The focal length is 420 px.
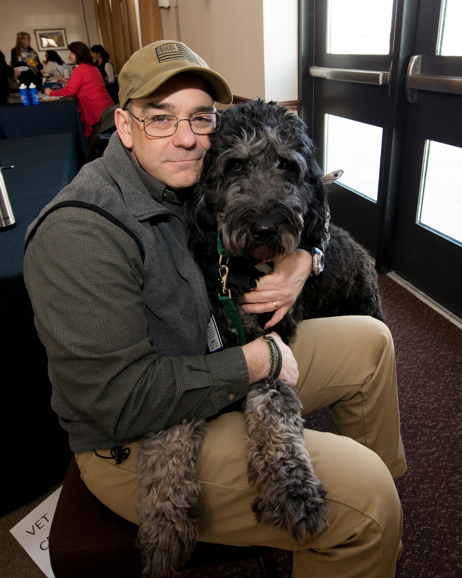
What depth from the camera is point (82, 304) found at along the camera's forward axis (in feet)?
3.02

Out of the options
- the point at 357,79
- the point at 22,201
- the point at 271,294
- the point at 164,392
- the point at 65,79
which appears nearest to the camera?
the point at 164,392

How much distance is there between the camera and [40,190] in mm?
2277

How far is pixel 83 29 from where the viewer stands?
47.7 feet

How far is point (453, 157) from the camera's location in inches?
93.8

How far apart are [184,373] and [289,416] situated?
0.35m

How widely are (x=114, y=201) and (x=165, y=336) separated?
0.38m

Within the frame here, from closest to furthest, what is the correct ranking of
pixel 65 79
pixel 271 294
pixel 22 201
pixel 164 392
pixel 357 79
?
pixel 164 392 < pixel 271 294 < pixel 22 201 < pixel 357 79 < pixel 65 79

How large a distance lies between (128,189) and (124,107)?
0.30 m

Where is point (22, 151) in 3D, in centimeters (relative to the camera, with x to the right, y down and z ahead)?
(-164, -108, 330)

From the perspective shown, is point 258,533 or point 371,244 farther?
point 371,244

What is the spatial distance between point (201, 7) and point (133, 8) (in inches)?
167

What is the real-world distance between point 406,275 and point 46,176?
2456 millimetres

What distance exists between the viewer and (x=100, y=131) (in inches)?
113

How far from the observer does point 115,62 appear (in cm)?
1159

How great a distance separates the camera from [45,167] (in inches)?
110

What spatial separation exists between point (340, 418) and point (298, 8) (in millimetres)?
3124

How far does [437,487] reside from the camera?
5.19 feet

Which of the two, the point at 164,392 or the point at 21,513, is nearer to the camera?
the point at 164,392

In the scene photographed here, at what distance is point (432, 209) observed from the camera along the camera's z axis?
8.70ft

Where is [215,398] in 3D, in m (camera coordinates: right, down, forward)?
(-0.04, 0.28, 1.08)

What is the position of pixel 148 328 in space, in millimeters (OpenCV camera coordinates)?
(-223, 106, 1129)

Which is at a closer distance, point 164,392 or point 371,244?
point 164,392
